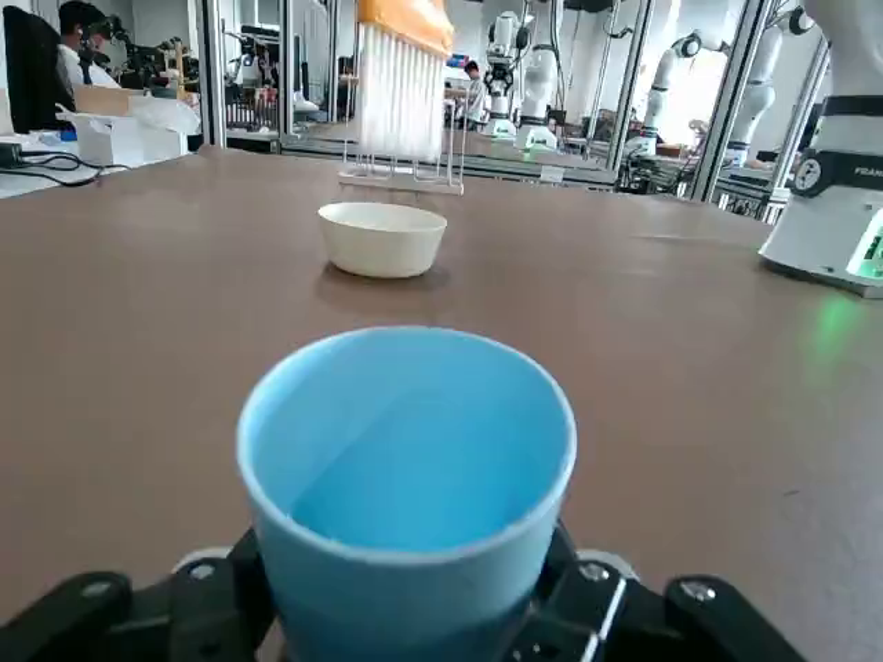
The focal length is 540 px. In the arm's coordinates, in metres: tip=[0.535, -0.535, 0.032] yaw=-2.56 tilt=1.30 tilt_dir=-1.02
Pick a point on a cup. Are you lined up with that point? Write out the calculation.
Cup: pixel (409, 468)
Spot straight below the gripper: (415, 512)
Error right in the image ≈ -0.003 m
Error up in the image ≈ 0.004 m
Image right, in the arm's axes = (cos(yaw), sin(yaw)) = (cos(-2.56), sin(-2.56)) = (-0.836, -0.549)
Image up, in the arm's axes = (-sin(yaw), cos(yaw)) = (0.549, -0.836)
Move = error right * image right + error up * image up = -0.003 * (-0.836, -0.549) + 0.004 * (0.549, -0.836) = (0.005, -0.002) m
Goal = tip + move = (0.535, -0.535) + (0.005, -0.002) = (0.540, -0.537) m
Length of the move = sqrt(0.005^2 + (-0.002)^2) = 0.005 m
Lined up (within 0.02 m)? 0.005 < 0.02, so yes
